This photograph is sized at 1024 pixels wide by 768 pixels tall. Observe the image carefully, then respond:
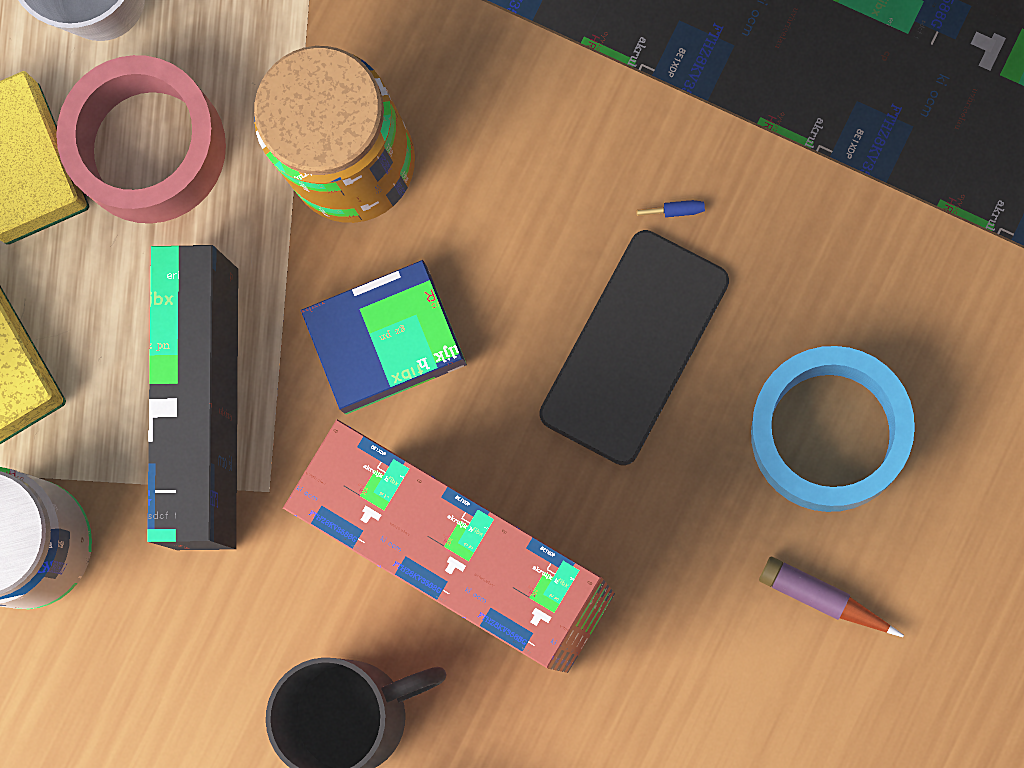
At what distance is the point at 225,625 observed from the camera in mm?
1557

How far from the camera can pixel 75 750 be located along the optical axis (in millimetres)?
1554

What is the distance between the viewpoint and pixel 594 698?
1.532 meters

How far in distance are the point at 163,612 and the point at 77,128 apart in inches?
12.46

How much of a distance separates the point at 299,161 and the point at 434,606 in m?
0.305

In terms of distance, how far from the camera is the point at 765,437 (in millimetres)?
1497

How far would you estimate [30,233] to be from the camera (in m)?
1.595

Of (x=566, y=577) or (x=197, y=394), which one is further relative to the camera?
(x=197, y=394)

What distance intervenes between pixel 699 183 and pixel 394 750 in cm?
41.3

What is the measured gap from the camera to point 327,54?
1.446 meters

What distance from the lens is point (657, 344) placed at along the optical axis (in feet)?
5.085

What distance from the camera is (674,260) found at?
5.106 feet

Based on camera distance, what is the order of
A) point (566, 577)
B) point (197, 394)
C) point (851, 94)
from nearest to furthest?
1. point (566, 577)
2. point (197, 394)
3. point (851, 94)

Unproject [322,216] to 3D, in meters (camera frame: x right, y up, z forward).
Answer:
(-0.123, 0.109, 1.580)

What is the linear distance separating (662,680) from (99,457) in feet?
1.285

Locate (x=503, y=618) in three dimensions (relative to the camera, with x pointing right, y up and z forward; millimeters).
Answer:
(-5, -129, 1337)

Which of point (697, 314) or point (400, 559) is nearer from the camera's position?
point (400, 559)
